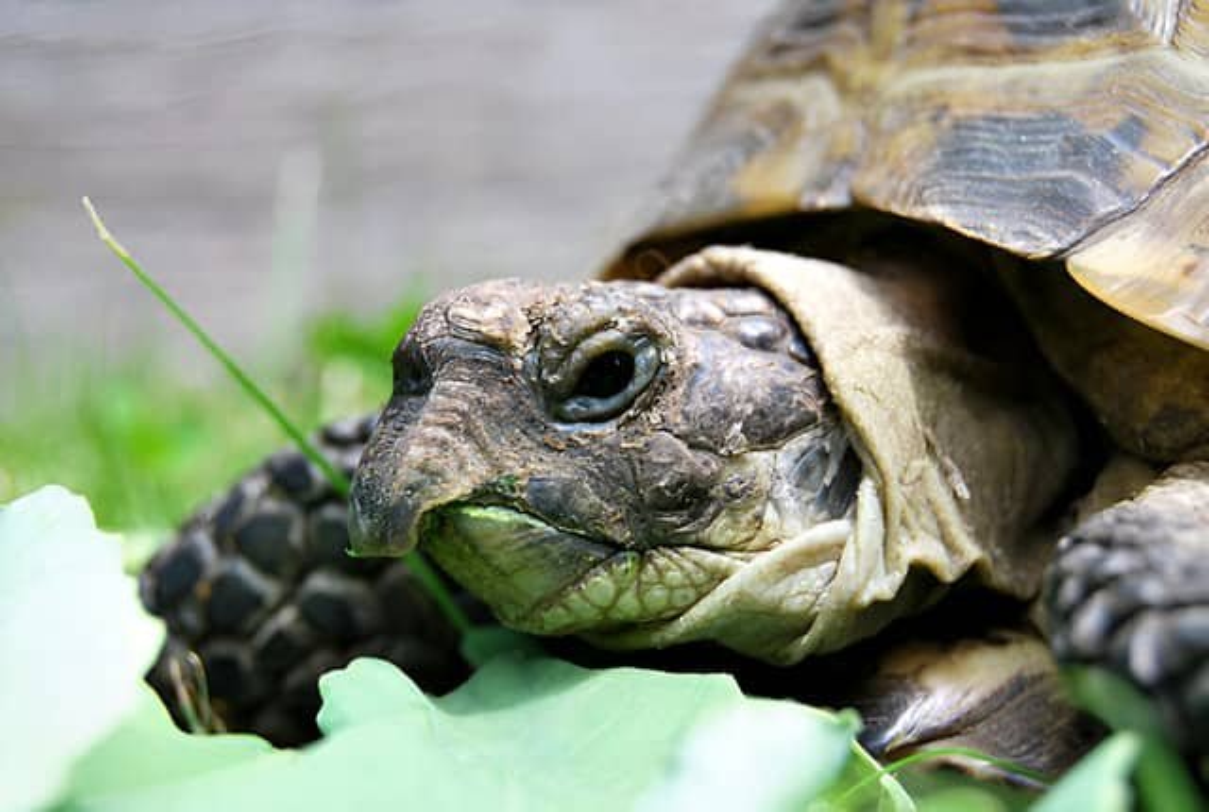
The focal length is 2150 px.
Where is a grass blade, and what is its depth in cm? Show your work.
Position in the image: (271, 408)
Edge pixels: (82, 201), (467, 627)
Apparent size = sqrt((467 - 82)^2 + (627 - 201)^2) = 574 px
Physical size ≈ 4.0 cm
Depth = focal length * physical size / apparent size = 2150 * 4.0 / 574 = 15.0 cm
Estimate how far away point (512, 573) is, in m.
0.132
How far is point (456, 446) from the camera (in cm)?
12.9
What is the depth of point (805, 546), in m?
0.136
